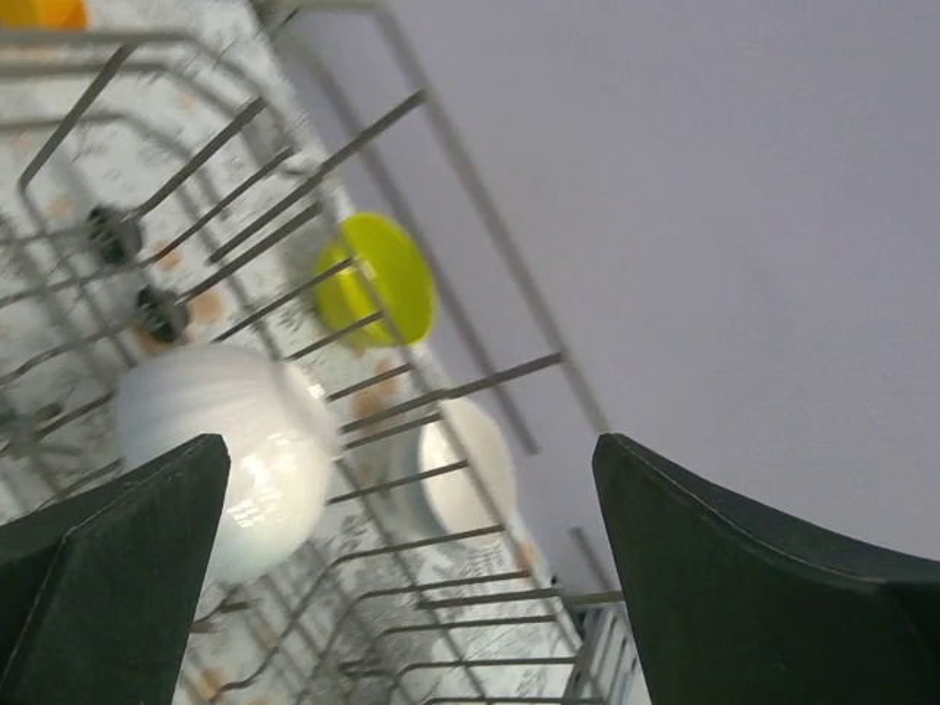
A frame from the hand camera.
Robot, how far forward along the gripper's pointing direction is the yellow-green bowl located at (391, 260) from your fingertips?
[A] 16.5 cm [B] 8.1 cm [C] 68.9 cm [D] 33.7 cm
D
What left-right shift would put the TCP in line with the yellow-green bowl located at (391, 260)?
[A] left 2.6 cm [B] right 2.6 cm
A
